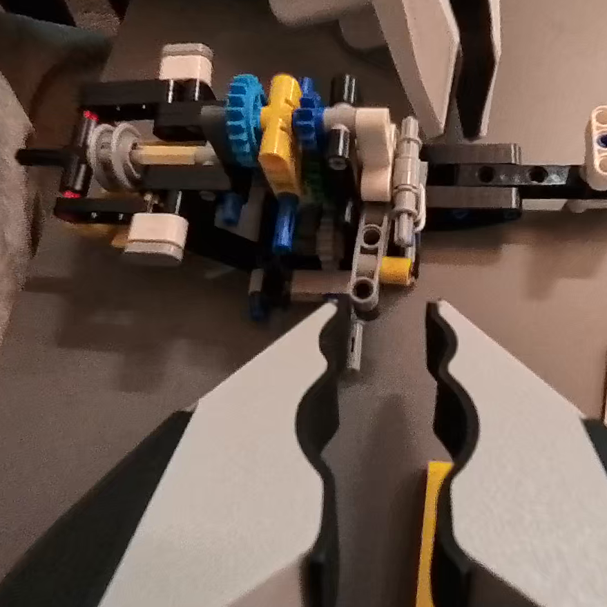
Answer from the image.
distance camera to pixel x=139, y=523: 76 mm
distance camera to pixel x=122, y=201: 171 mm
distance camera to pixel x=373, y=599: 150 mm
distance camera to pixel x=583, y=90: 196 mm
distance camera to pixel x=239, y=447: 87 mm
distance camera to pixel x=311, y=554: 68 mm
